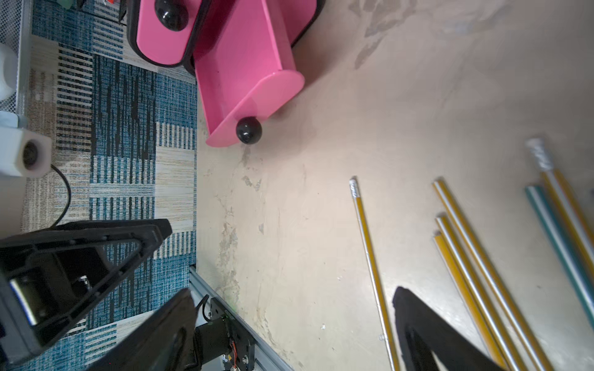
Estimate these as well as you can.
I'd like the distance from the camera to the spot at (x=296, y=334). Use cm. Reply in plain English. The spot at (x=296, y=334) sits 29.5 cm from the camera.
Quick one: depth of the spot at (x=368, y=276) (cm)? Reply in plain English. The spot at (x=368, y=276) sits 21.4 cm from the camera.
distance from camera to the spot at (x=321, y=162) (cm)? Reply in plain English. Seen from the camera, the spot at (x=321, y=162) lies at a depth of 26.3 cm.
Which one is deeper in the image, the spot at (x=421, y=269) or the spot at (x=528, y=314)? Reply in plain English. Seen from the camera, of the spot at (x=528, y=314) and the spot at (x=421, y=269) the further one is the spot at (x=421, y=269).
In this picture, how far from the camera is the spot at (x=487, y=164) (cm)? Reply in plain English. From the look of it, the spot at (x=487, y=164) is 14.7 cm from the camera.
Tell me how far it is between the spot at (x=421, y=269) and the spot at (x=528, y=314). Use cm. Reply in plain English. The actual distance between the spot at (x=421, y=269) and the spot at (x=528, y=314) is close to 6.1 cm.
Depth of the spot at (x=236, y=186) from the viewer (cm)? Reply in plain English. The spot at (x=236, y=186) is at a depth of 44.2 cm.
